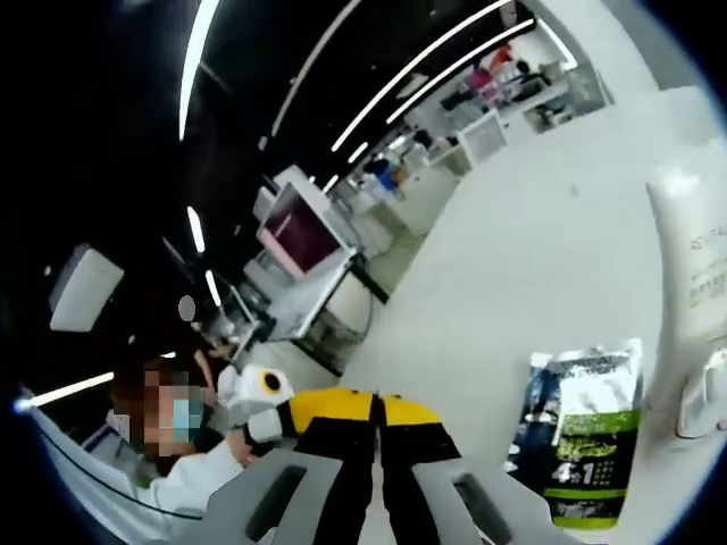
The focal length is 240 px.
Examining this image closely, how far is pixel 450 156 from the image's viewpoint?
2255 millimetres

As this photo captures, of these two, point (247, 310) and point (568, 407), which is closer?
point (568, 407)

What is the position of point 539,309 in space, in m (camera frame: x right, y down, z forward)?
(0.189, 0.030, 0.237)

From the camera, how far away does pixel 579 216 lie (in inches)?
10.48

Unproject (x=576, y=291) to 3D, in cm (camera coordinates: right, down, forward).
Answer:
(22.5, 0.8, 20.6)

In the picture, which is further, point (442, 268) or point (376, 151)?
point (376, 151)

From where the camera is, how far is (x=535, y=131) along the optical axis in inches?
61.00

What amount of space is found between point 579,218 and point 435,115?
456.8cm

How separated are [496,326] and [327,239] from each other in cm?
44.5

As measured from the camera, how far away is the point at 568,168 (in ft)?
1.192

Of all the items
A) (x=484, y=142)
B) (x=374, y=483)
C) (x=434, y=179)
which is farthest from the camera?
(x=434, y=179)

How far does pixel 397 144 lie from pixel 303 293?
4291 mm

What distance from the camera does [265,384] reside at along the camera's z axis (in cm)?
21.7

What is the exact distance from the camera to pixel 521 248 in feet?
1.108

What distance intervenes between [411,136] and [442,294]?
4505mm

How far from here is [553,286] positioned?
0.782 feet

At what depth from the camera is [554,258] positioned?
265mm
